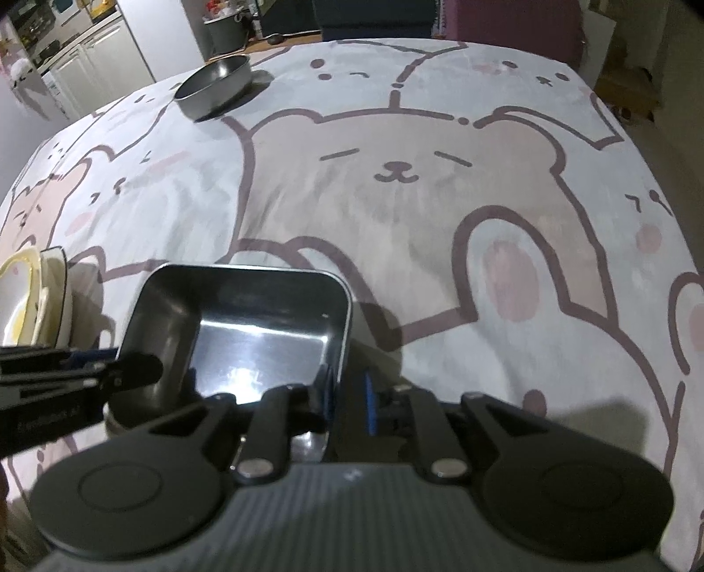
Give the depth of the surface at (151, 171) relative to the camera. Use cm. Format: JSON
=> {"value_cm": 31.0}
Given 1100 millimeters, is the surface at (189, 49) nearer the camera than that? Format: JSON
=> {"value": false}
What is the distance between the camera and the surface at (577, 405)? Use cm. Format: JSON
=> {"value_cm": 17.0}
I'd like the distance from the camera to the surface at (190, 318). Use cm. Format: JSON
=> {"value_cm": 19.9}
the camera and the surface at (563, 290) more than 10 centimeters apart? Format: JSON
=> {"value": true}
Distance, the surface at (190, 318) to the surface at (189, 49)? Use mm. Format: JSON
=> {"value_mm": 2274}
